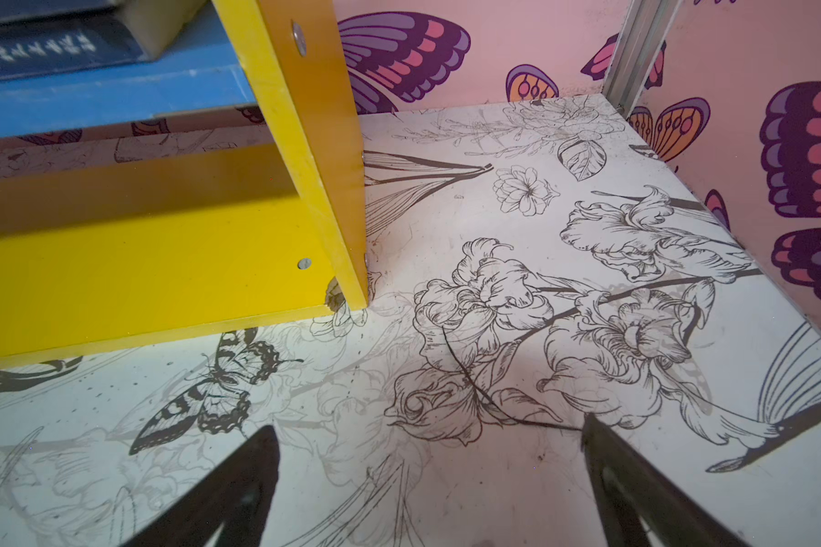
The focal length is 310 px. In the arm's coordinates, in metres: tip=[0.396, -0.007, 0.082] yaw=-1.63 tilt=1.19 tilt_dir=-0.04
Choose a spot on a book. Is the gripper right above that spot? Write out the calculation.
Book: pixel (120, 35)
Going straight down, the gripper lands at: (435, 483)
Gap right in the picture ≈ -0.091 m
Gap up in the picture ≈ 0.091 m
Picture right, in the arm's axes = (cos(yaw), sin(yaw)) = (cos(-1.63), sin(-1.63)) = (-0.059, -0.998)
Picture up, in the arm's axes = (-sin(yaw), cos(yaw)) = (0.998, -0.059)
Move = gap right * picture right + gap up * picture up = -0.091 * (-0.059, -0.998) + 0.091 * (0.998, -0.059) = (0.096, 0.085) m
Target = tip + move = (0.396, -0.007) + (0.096, 0.085) = (0.492, 0.078) m
Distance to move = sqrt(0.096^2 + 0.085^2) = 0.128 m
Lined up (within 0.02 m)? 0.128 >= 0.02, so no
